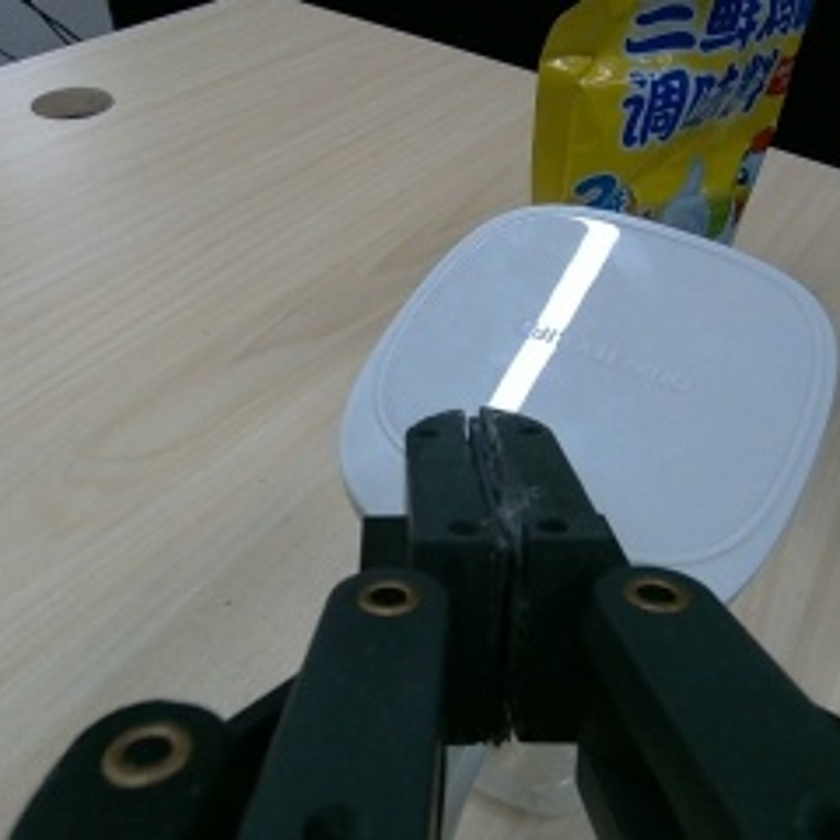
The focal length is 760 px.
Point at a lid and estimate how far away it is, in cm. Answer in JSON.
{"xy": [596, 323], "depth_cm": 14.1}
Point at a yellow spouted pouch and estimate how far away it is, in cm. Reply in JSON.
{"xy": [663, 71], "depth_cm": 21.5}
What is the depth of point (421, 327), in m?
0.151
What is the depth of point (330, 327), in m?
0.326
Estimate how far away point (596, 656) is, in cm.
7.1
